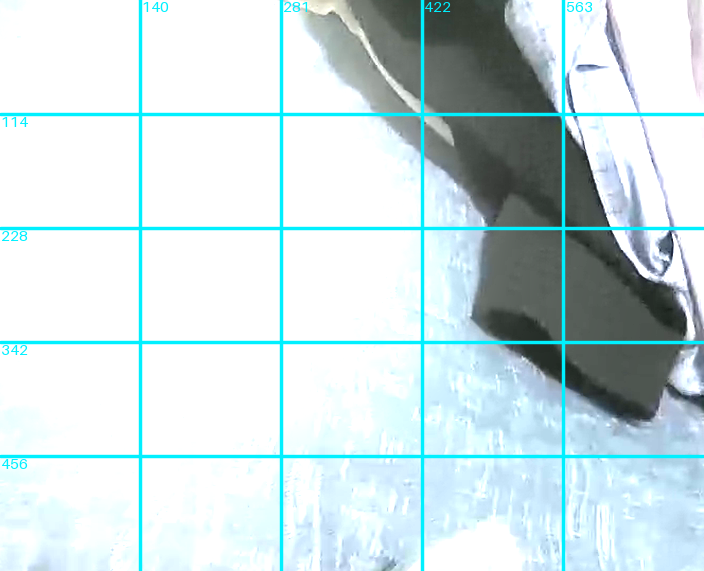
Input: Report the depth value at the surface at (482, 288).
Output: About 0.298 metres.
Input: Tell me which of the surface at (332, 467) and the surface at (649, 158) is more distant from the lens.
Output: The surface at (649, 158).
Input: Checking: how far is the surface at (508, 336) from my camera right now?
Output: About 0.294 metres.
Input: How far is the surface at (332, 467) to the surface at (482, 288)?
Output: About 0.124 metres.
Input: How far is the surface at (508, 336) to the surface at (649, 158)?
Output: About 0.124 metres.
